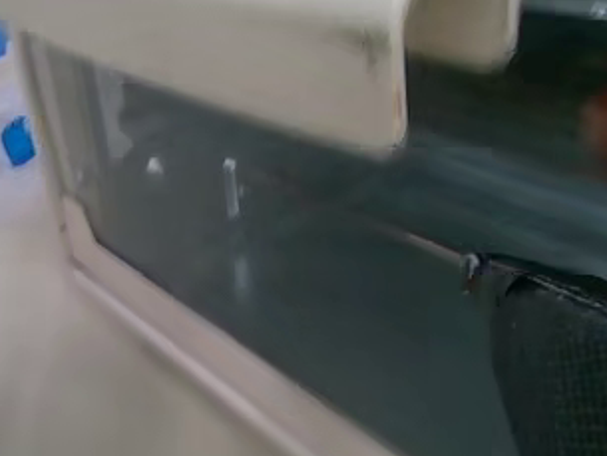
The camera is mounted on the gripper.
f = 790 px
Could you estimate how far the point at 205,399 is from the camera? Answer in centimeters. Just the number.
28.8

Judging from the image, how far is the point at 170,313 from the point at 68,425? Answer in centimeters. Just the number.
5.8

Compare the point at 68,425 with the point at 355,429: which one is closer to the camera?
point at 355,429

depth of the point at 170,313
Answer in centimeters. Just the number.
28.3

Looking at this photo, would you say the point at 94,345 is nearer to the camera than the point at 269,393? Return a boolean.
false

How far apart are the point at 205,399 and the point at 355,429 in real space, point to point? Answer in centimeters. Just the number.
7.5

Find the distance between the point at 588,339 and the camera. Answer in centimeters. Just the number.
8.1

